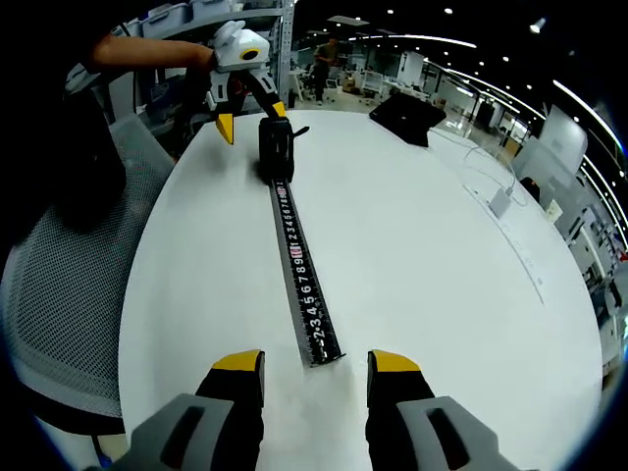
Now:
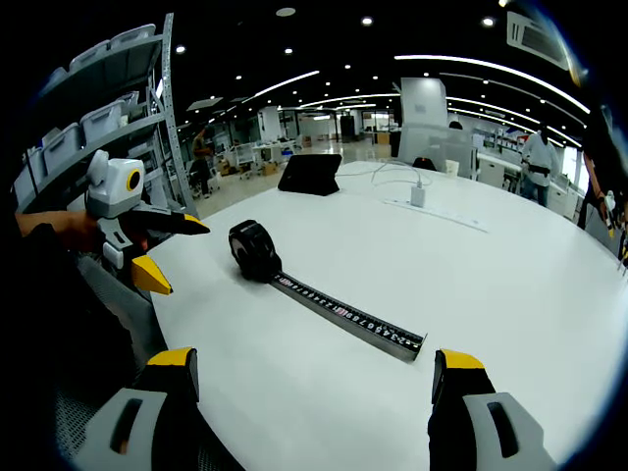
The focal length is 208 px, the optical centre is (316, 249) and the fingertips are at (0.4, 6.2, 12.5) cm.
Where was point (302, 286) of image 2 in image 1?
[291, 204]
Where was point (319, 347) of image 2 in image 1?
[245, 271]
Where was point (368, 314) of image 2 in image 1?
[316, 276]
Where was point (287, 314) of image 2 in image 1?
[254, 222]
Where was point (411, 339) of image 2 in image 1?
[327, 343]
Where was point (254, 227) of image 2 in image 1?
[284, 123]
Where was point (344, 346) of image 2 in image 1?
[265, 288]
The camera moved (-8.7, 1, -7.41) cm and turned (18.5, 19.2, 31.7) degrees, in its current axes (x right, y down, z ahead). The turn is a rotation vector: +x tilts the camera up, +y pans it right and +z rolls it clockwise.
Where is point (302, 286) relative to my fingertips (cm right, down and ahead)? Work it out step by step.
Match in image 1: (291, 204)
Lens distortion: small
Without the rotation = (291, 204) rotated by (-18.5, -19.2, -31.7) degrees = (214, 311)
Parallax in x = 214 - 302 = -88 px
Pixels from centre = 214 - 316 = -102 px
Depth = (focal length · move right - pixels from centre · move ahead) / parallax = (208 · (-8.7) - (-102) · (-7.41)) / (-88) = (-1809.6 - 755.82) / (-88) = -2565.42 / (-88) = 29.2 cm
Right of the camera = (x - centre x) · depth / focal length = (302 - 316) · 29.2 / 208 = -2.0 cm
Down from the camera = (y - centre y) · depth / focal length = (286 - 249) · 29.2 / 208 = 5.2 cm
Offset = (right, down, depth) - fingertips = (-2.0, 5.2, 29.2) - (0.4, 6.2, 12.5) = (-2.4, -1.0, 16.7) cm
Is that point where the fingertips would close? no
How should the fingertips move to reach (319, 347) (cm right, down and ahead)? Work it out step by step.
Match in image 1: (245, 271)
Lens distortion: small
Without the rotation = (245, 271) rotated by (-18.5, -19.2, -31.7) degrees = (194, 424)
Parallax in x = 194 - 319 = -125 px
Pixels from centre = 194 - 316 = -122 px
Depth = (focal length · move right - pixels from centre · move ahead) / parallax = (208 · (-8.7) - (-122) · (-7.41)) / (-125) = (-1809.6 - 904.02) / (-125) = -2713.62 / (-125) = 21.7 cm
Right of the camera ≈ 0.3 cm
Down from the camera ≈ 11.2 cm
Offset = (right, down, depth) - fingertips = (0.3, 11.2, 21.7) - (0.4, 6.2, 12.5) = (-0.1, 5.0, 9.2) cm
Is that point where the fingertips would close? no
